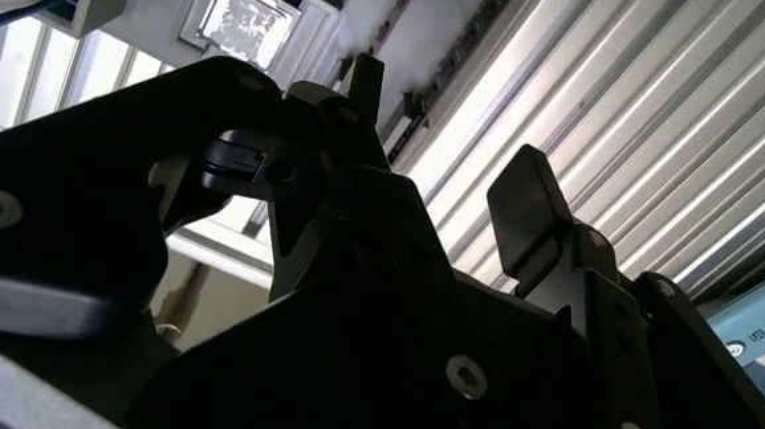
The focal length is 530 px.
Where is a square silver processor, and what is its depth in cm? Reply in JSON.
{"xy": [248, 23], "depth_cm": 23.9}
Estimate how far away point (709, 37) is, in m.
0.27
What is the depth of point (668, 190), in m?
0.31
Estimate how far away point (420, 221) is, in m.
0.09
